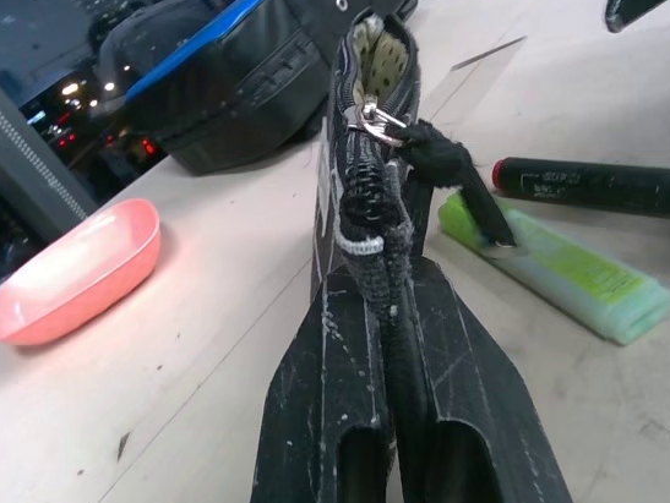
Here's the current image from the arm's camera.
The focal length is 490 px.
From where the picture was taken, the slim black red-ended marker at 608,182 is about 20.7 cm away.
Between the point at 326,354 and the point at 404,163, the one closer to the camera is the point at 326,354.
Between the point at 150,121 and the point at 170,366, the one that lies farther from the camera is the point at 150,121.
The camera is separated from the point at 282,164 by 43.5 cm.
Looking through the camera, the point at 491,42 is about 43.7 cm away.
